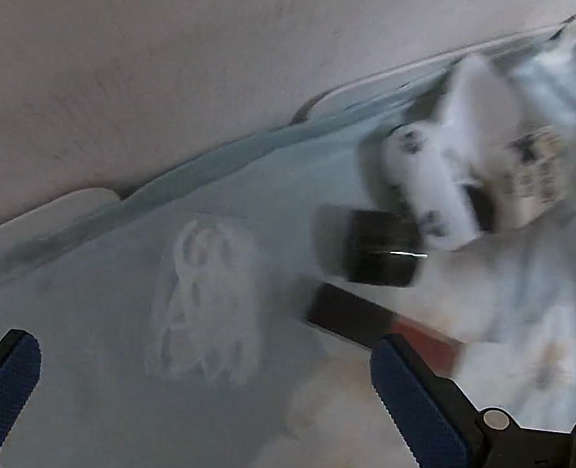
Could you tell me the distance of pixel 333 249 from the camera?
0.209m

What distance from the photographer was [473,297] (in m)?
0.197

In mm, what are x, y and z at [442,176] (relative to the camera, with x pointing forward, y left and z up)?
(199, -84, 30)

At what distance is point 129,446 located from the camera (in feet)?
0.610

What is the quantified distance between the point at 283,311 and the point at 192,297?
49mm

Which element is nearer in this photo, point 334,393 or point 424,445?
point 424,445

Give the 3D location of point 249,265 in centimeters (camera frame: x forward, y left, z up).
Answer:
(20.6, 2.0, -1.7)

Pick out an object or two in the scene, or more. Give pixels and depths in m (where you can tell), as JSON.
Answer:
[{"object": "white table", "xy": [90, 209]}, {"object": "pale blue flowered cloth", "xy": [103, 447], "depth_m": 0.185}, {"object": "black cylinder", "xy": [377, 248], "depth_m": 0.188}]

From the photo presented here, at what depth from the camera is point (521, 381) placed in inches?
7.28

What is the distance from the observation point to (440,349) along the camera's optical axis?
186mm

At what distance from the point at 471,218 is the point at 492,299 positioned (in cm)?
4.6

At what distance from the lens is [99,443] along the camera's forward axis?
18.5 cm

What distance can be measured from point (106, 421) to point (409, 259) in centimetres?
18.8

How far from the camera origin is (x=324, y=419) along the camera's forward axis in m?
0.189

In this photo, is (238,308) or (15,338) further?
(238,308)

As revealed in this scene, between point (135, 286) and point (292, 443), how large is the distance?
0.120 m

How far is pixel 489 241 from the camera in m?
0.203
